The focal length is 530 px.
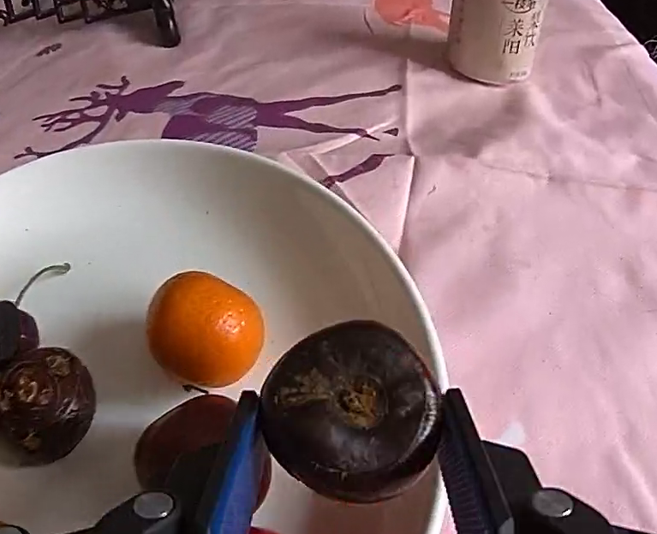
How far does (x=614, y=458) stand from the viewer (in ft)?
0.528

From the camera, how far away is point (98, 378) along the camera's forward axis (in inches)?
7.24

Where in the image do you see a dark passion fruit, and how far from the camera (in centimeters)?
(42, 407), 15.2 centimeters

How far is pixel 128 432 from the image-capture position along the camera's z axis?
170 mm

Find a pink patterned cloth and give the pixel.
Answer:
(619, 312)

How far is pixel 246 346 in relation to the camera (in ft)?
0.539

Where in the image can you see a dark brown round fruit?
(350, 412)

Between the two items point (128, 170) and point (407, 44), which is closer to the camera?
point (128, 170)

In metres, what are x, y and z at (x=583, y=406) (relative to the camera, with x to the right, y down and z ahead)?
(0.095, 0.053, 0.177)

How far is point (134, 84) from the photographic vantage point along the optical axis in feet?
1.110

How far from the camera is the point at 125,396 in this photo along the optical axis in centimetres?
17.9

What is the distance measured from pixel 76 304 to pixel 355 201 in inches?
5.28

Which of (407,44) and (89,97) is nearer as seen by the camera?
(89,97)

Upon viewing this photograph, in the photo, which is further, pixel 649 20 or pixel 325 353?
pixel 649 20

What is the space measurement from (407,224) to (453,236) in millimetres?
22

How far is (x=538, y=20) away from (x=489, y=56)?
0.044 metres

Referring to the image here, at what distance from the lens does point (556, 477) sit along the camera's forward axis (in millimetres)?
159

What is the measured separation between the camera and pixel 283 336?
19.4 centimetres

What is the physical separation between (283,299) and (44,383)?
0.095 metres

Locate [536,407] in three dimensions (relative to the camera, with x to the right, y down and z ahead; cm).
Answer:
(7.6, 5.2, 17.8)
